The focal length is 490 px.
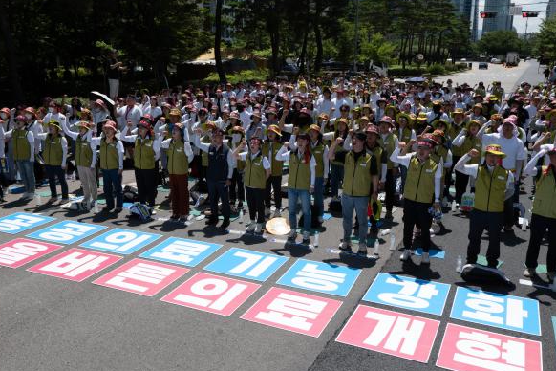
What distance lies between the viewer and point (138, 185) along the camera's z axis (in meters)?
11.2

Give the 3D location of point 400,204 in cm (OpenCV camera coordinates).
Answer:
(304, 46, 1213)

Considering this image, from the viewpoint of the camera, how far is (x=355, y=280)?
787 centimetres

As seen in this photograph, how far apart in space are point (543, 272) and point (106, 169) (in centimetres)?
902

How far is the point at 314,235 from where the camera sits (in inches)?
386

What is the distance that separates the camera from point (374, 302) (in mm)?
7129

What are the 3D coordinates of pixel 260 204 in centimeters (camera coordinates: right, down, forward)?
(-36, 38, 996)

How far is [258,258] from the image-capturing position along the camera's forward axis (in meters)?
8.80

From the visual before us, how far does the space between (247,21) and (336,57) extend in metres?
23.7

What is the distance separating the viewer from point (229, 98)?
19051mm

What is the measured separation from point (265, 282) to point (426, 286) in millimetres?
2538

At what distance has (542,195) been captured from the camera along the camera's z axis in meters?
7.51

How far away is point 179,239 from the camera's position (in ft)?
32.1

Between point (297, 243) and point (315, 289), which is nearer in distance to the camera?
point (315, 289)

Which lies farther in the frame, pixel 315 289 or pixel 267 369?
pixel 315 289

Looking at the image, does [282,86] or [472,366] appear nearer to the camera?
[472,366]

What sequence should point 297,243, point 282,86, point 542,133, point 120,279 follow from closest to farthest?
point 120,279
point 297,243
point 542,133
point 282,86

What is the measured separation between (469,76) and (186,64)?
44.1m

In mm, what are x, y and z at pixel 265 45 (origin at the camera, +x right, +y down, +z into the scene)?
(-1686, -18294, 64202)

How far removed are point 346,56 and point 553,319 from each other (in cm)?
5459

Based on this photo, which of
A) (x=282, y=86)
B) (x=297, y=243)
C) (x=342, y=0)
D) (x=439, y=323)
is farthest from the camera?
(x=342, y=0)

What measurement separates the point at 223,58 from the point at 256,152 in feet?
133

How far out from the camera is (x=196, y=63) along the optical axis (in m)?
47.5
